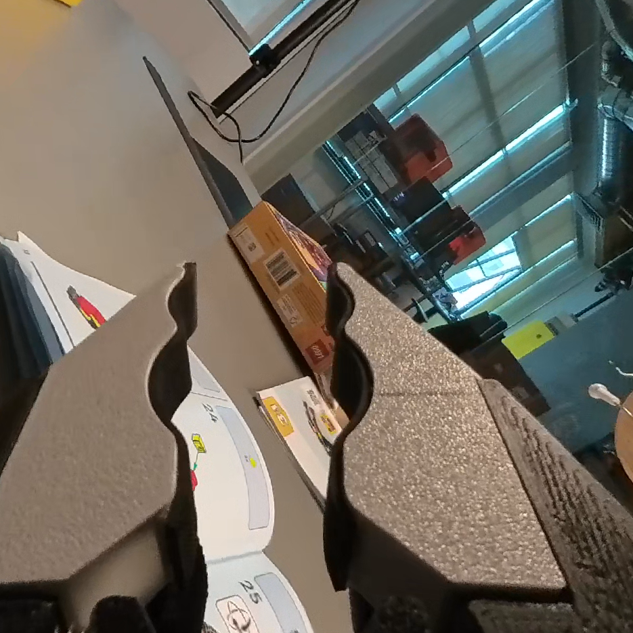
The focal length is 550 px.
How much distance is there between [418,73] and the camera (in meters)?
4.339

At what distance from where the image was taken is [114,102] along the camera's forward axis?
0.437 meters

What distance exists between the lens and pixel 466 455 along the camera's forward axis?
82mm

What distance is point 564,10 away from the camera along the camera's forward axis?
4.514 m

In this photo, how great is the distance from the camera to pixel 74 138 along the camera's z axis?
32.5 cm

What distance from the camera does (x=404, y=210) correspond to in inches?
181.44

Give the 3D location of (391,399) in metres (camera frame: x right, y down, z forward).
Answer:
(0.012, 0.014, 0.092)

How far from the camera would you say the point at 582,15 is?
4.356 m

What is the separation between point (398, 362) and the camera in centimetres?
10.0

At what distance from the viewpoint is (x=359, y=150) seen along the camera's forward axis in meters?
3.843
